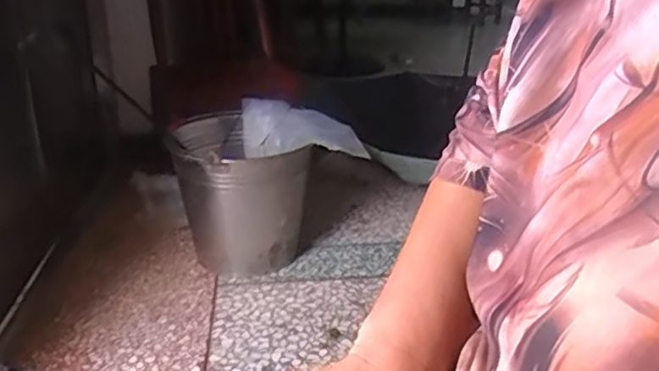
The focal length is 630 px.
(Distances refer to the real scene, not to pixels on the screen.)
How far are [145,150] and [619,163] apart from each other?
194.8 cm

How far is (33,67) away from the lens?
157.1cm

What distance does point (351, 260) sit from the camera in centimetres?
144.6

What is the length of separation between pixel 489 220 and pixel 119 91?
6.009ft

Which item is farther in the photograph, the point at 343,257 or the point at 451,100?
the point at 451,100

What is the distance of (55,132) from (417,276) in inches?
61.80

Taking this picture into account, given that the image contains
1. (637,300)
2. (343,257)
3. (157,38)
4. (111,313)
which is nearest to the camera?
(637,300)

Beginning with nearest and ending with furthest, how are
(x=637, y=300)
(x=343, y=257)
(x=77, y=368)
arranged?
(x=637, y=300) < (x=77, y=368) < (x=343, y=257)

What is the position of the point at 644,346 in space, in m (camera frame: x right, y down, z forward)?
(0.099, 0.051, 0.198)

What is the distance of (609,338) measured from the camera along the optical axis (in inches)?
8.11

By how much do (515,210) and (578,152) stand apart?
0.152 feet

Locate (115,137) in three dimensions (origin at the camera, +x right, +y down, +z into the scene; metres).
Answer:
(-0.667, -0.149, 1.961)

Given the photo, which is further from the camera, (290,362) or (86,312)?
(86,312)

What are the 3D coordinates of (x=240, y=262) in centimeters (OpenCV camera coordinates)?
(-18.8, 16.1, 132.2)

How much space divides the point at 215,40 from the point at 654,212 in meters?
1.71

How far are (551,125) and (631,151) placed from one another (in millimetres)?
51

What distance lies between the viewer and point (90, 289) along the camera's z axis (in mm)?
1343

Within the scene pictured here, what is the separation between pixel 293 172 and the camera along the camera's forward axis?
1308 millimetres

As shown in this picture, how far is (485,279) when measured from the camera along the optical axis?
0.961 ft

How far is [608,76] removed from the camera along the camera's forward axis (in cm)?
23.9

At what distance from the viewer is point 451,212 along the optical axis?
0.41 metres

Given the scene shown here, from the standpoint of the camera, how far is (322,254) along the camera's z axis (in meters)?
1.47

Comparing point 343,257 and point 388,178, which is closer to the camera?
point 343,257
